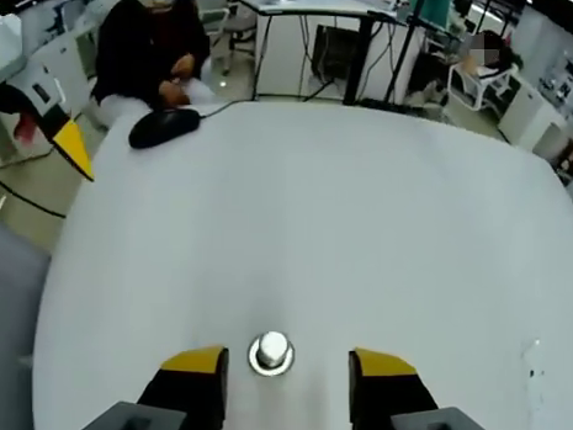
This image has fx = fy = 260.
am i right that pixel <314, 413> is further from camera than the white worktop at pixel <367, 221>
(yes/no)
no
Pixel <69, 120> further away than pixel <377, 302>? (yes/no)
no
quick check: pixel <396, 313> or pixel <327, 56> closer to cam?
pixel <396, 313>
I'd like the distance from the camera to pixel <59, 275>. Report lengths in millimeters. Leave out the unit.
204
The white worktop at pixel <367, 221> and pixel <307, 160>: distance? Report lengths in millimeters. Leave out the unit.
110
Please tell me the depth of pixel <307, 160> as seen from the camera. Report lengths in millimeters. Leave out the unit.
330
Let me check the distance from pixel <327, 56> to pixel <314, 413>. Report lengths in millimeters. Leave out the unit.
2453
